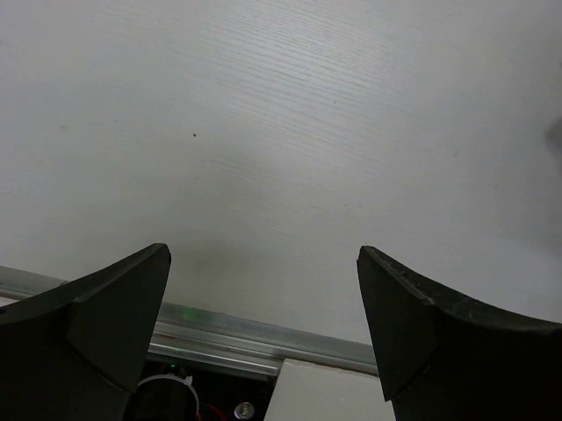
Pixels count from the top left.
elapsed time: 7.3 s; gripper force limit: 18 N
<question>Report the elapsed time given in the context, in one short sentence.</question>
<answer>The elapsed time is 7.3 s.</answer>
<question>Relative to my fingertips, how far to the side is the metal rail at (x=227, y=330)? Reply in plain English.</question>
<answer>Close to 4.0 cm left.</answer>
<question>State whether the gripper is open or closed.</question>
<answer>Open, holding nothing visible</answer>
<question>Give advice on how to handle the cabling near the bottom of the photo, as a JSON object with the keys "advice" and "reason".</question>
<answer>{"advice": "Keep the fingers clear of it and avoid pulling on it", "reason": "It could snag or come loose"}</answer>
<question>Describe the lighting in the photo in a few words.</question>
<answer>Dim, with soft shadows</answer>
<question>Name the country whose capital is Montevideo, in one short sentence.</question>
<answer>Montevideo is the capital of Uruguay.</answer>
